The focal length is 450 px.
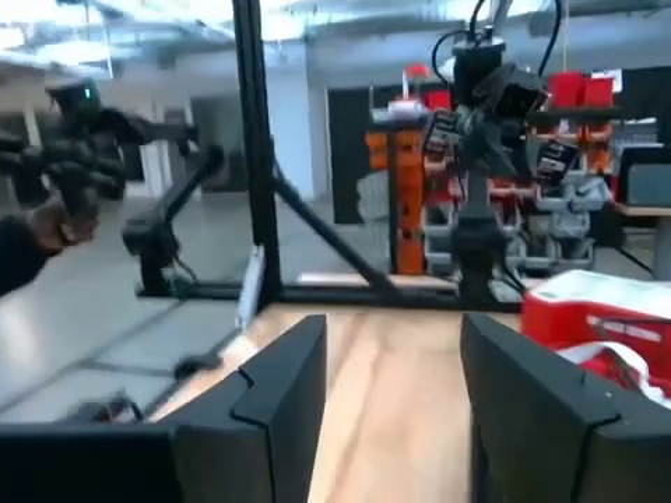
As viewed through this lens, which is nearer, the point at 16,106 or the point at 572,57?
the point at 572,57

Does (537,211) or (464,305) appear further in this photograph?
(537,211)

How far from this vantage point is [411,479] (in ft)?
1.27

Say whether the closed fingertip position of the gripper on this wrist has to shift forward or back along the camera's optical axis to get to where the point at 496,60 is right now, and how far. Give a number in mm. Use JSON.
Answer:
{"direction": "forward", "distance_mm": 433}

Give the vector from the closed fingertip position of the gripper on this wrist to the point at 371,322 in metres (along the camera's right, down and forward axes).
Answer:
(0.044, 0.093, 0.618)

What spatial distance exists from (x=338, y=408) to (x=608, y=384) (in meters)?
0.46

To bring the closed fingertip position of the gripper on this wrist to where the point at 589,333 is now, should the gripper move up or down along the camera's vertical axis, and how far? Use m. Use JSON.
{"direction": "down", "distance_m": 0.076}

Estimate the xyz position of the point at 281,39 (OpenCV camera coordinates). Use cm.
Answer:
(-52.0, -206.2, 448.6)

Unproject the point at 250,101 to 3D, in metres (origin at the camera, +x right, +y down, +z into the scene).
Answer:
(-0.137, -0.244, 0.750)

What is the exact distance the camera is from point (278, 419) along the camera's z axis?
0.211 ft

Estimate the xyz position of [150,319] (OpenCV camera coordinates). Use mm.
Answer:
(-1198, 440, 2990)

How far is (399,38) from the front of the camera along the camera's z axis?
169.76 inches

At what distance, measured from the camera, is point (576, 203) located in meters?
2.02

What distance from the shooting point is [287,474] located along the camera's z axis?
0.07 m

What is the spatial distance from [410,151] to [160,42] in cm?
322.2

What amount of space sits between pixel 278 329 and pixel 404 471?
14.21 inches

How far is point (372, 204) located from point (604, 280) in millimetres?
2559

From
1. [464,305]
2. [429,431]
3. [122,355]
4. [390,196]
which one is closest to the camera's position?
[429,431]

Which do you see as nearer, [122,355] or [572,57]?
[122,355]

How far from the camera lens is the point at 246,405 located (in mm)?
64

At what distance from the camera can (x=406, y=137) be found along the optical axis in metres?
2.65

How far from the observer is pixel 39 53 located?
447.0 cm

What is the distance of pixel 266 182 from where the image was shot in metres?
0.77

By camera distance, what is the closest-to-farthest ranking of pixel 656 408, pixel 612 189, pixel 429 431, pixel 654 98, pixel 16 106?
pixel 656 408, pixel 429 431, pixel 612 189, pixel 654 98, pixel 16 106

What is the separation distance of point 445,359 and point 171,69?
4.82 meters

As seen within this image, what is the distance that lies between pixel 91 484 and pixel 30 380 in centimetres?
275.7

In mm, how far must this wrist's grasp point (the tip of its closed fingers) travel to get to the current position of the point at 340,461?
353
